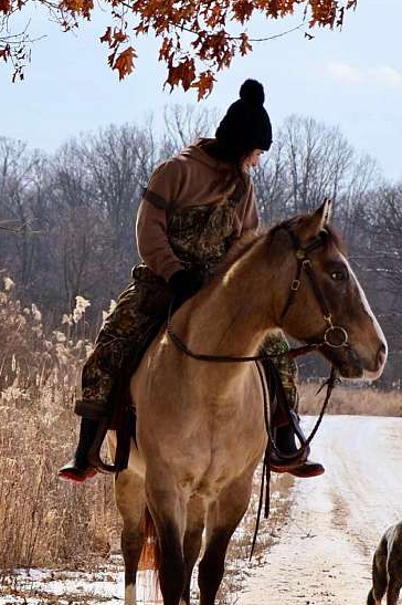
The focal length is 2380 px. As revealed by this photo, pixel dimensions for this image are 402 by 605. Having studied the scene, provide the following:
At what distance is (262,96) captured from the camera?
13.4 meters

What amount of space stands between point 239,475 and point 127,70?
7.50ft

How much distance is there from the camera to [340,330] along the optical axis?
419 inches

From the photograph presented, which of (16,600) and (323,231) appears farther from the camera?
(16,600)

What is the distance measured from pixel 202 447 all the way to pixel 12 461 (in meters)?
7.71

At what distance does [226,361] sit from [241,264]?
1.61 feet

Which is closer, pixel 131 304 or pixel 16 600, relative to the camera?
pixel 131 304

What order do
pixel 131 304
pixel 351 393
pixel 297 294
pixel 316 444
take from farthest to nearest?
pixel 351 393, pixel 316 444, pixel 131 304, pixel 297 294

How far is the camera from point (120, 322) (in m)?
13.1

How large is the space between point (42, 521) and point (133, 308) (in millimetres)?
6019

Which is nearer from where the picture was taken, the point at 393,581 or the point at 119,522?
the point at 393,581

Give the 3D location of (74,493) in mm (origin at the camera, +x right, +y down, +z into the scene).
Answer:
(-1087, 1643, 20424)

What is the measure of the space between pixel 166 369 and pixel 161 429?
1.12 feet

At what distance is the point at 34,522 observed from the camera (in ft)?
61.5

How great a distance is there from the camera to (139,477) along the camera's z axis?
13.6m

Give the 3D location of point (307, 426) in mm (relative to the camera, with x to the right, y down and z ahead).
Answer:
(2244, 2605, 50112)

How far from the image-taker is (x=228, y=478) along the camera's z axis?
474 inches

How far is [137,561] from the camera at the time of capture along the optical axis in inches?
541

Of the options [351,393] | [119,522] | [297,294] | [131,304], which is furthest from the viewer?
[351,393]

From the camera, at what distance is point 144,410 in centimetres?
1213

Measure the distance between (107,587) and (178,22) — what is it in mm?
5685

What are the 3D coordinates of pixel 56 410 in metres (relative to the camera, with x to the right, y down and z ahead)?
(-1.43, 1.07, 23.53)

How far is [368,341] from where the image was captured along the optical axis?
34.7ft
